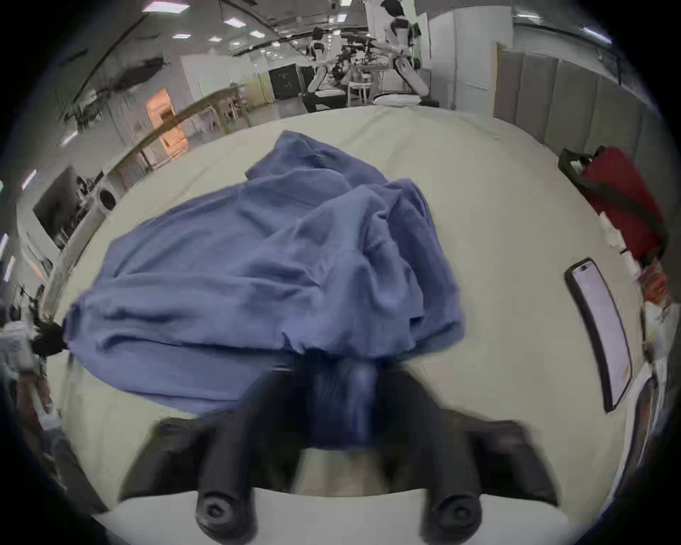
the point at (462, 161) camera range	237 millimeters
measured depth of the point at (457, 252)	143 millimeters
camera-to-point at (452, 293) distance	103 millimeters
